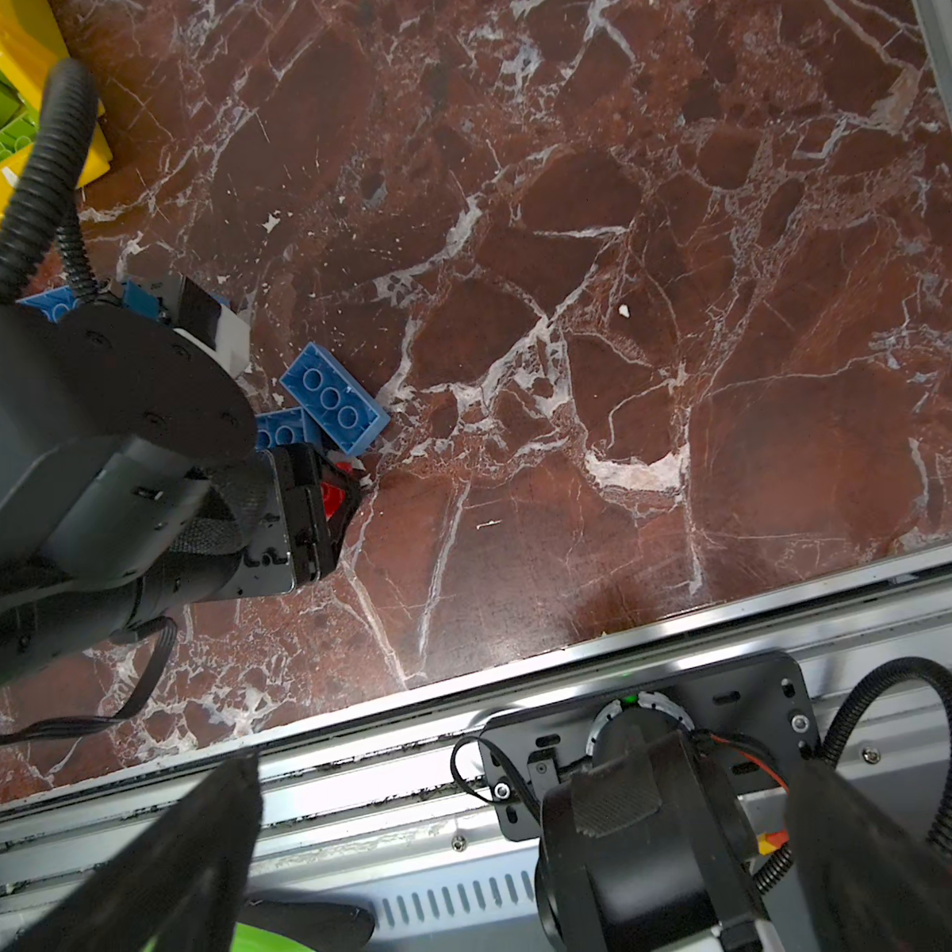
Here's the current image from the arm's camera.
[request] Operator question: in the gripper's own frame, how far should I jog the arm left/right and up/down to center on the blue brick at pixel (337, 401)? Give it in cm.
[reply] left 11.0 centimeters, down 2.6 centimeters
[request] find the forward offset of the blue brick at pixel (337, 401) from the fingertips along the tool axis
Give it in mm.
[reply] ~269 millimeters
